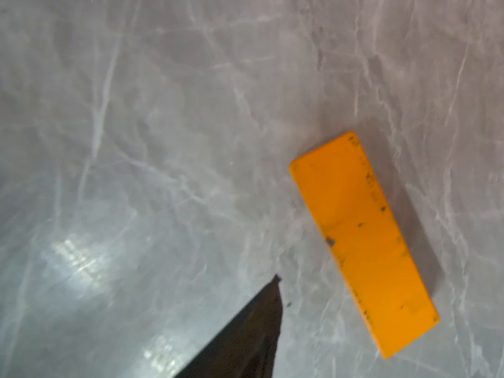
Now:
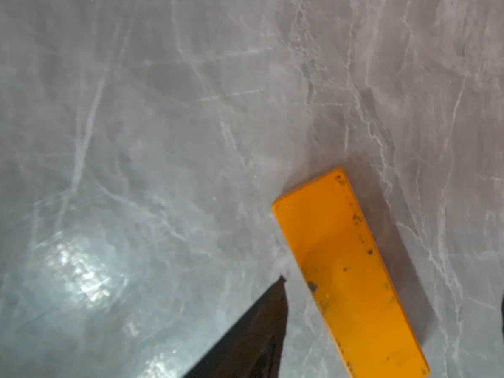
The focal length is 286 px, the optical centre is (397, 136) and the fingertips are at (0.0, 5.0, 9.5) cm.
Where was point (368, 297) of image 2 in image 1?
[382, 250]
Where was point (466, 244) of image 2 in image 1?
[470, 203]
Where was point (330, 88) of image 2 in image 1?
[339, 55]
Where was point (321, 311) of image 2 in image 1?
[338, 265]
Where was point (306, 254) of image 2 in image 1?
[323, 212]
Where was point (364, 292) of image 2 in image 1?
[378, 246]
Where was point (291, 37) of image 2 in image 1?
[299, 4]
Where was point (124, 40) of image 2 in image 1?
[135, 8]
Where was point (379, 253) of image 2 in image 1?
[391, 211]
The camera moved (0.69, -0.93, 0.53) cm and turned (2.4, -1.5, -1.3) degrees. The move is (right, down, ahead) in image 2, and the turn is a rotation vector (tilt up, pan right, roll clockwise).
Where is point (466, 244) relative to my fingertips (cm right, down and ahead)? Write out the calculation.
In image 1: (470, 203)
Lens distortion: small, but non-square pixels can throw off triangulation
Estimated depth ≈ 13.4 cm
Right of the camera ≈ 3.3 cm
Down from the camera ≈ 4.8 cm
Offset = (right, down, depth) - fingertips = (3.3, 4.8, 13.4) - (0.0, 5.0, 9.5) = (3.3, -0.2, 3.9) cm
If I closed now, would that point be between the fingertips? no
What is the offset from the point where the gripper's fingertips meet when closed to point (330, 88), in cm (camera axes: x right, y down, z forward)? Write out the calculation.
In image 1: (339, 55)
Lens distortion: small, but non-square pixels can throw off triangulation
Estimated depth ≈ 12.0 cm
Right of the camera = (x - centre x) · depth / focal length = (330 - 397) · 12.0 / 286 = -2.8 cm
Down from the camera = (y - centre y) · depth / focal length = (88 - 136) · 12.0 / 286 = -2.0 cm
Offset = (right, down, depth) - fingertips = (-2.8, -2.0, 12.0) - (0.0, 5.0, 9.5) = (-2.8, -7.0, 2.5) cm
If I closed now, would that point be between the fingertips? no
